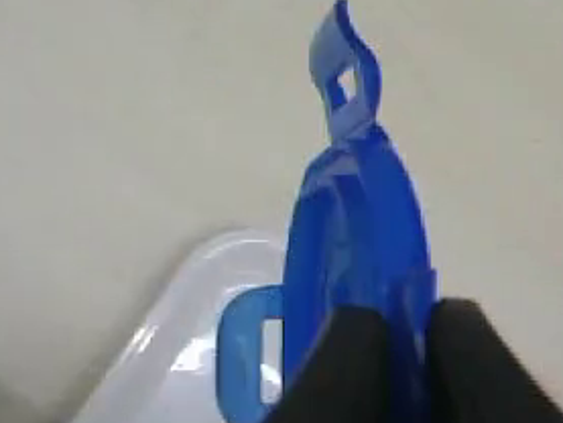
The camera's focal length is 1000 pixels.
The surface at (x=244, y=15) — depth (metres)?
approx. 0.382 metres
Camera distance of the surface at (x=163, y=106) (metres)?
approx. 0.371 metres
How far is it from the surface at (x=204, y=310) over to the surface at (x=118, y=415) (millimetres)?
approx. 45 millimetres
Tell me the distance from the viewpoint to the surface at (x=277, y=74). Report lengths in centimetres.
approx. 38.2 centimetres
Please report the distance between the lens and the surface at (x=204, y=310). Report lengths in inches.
approx. 14.3 inches
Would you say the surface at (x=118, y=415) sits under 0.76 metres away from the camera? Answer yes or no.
yes
